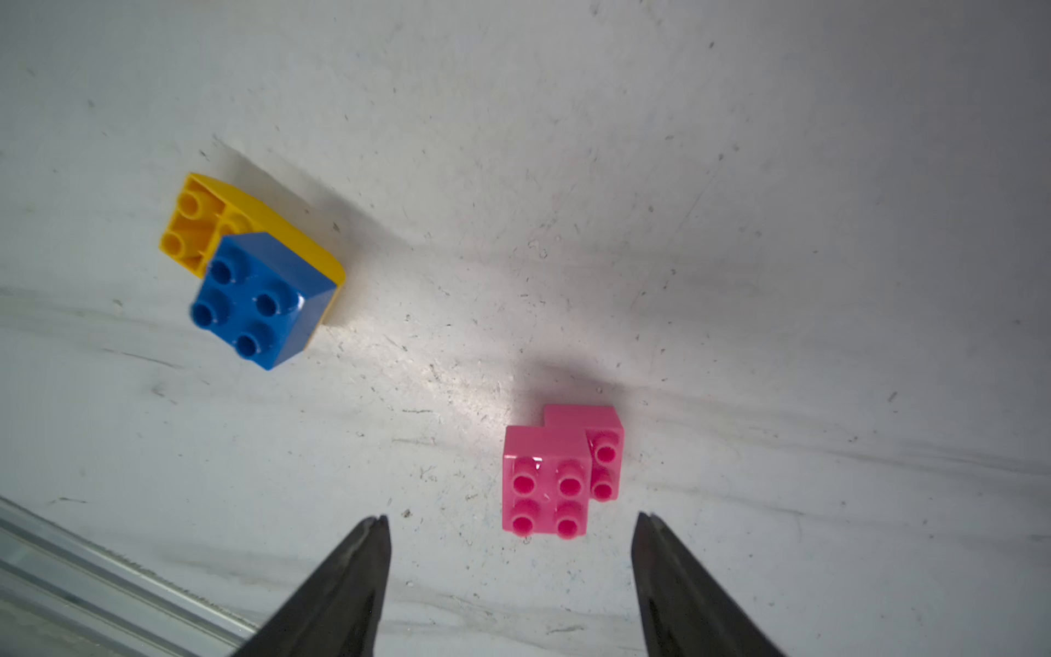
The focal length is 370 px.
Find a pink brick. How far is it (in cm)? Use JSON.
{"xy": [545, 453], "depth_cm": 13.1}
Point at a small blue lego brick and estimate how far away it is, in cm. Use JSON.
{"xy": [264, 297], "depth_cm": 12.0}
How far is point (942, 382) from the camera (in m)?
0.155
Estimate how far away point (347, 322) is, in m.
0.161
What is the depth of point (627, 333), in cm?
15.6
